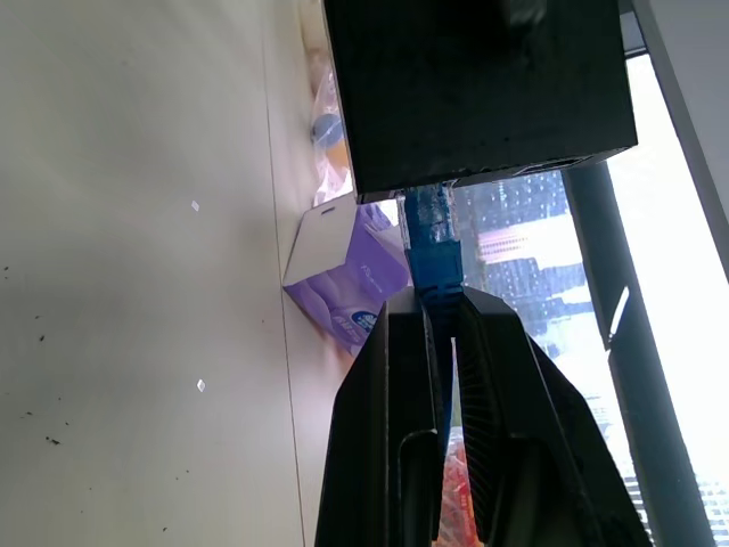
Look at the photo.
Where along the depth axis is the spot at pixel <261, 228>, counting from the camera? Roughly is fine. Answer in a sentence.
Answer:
The spot at pixel <261, 228> sits about 34 cm away.
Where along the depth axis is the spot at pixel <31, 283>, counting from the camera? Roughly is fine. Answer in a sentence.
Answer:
The spot at pixel <31, 283> sits about 14 cm away.
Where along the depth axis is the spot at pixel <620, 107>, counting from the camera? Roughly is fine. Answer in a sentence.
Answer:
The spot at pixel <620, 107> sits about 8 cm away.
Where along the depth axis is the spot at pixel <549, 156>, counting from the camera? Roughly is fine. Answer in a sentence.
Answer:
The spot at pixel <549, 156> sits about 8 cm away.
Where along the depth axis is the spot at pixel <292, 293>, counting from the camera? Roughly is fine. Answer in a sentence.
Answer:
The spot at pixel <292, 293> sits about 36 cm away.
